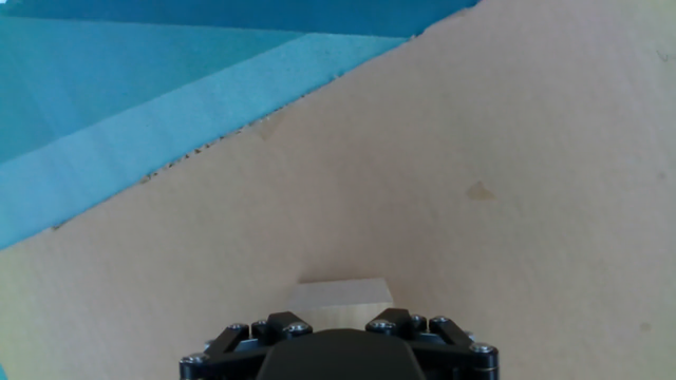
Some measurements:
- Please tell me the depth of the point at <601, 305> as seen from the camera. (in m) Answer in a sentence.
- The z-distance from the camera to the point at <601, 305> is 0.30 m.
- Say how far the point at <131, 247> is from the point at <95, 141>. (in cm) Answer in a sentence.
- The distance of the point at <131, 247> from the point at <95, 141> is about 7 cm.
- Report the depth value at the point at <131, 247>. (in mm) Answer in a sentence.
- From the lens, the point at <131, 247> is about 319 mm away.
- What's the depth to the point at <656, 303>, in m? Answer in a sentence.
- The distance between the lens and the point at <656, 303> is 0.30 m.
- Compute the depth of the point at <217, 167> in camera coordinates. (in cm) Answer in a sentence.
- The estimated depth of the point at <217, 167> from the camera is 31 cm.
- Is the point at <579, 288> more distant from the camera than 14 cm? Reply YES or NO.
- YES
